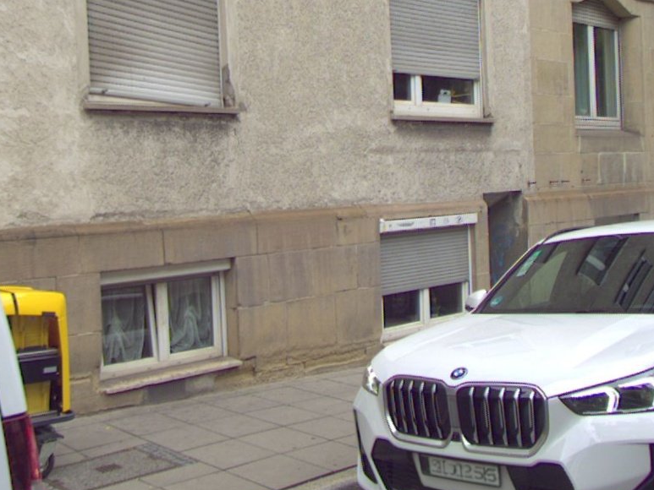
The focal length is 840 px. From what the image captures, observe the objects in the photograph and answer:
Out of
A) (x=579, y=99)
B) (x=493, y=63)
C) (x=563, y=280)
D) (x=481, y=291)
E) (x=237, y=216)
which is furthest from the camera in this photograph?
(x=579, y=99)

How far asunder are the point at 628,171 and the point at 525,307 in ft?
29.7

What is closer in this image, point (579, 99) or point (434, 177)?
point (434, 177)

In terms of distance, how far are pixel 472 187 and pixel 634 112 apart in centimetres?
473

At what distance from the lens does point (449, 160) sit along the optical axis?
10.1 meters

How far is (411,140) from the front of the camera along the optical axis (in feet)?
31.6

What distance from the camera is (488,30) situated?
10778 mm

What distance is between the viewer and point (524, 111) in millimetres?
11289

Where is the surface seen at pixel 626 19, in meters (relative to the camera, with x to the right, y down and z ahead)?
(4.69, -3.45, 13.80)

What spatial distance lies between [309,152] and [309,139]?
0.41ft

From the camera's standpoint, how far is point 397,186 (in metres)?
9.50

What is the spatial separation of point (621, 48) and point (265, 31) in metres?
7.79

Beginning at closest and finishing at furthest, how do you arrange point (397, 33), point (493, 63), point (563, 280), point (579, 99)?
point (563, 280) → point (397, 33) → point (493, 63) → point (579, 99)

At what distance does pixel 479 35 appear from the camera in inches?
422

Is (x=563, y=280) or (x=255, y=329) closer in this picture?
(x=563, y=280)

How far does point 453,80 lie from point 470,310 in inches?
228

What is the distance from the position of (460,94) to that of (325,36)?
9.72 feet

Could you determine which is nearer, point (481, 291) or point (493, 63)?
point (481, 291)

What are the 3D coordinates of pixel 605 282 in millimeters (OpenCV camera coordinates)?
(1958, 251, 6256)

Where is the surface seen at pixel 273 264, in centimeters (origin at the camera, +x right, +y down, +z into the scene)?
(-51, 17, 806)

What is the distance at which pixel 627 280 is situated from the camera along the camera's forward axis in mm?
6660

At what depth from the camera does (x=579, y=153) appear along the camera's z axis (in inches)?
487

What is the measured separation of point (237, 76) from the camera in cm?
781
